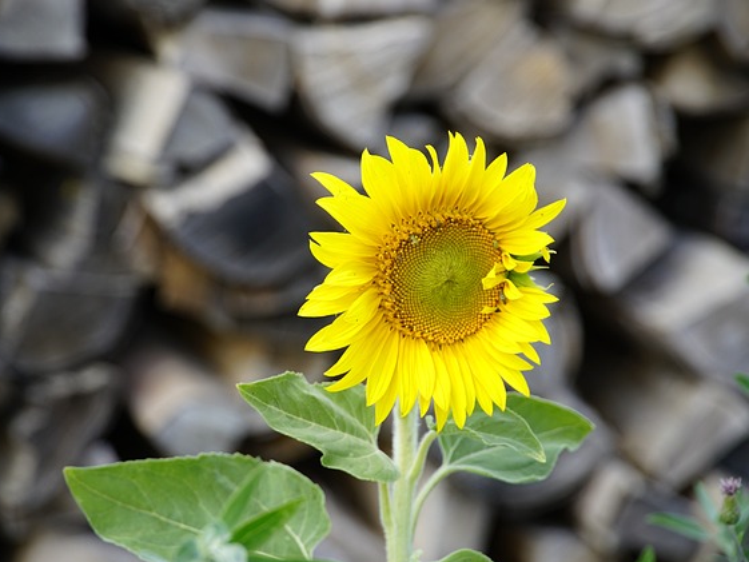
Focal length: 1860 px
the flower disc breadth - 16.0 centimeters
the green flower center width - 7.4 centimeters
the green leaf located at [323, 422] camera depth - 108.7 centimeters
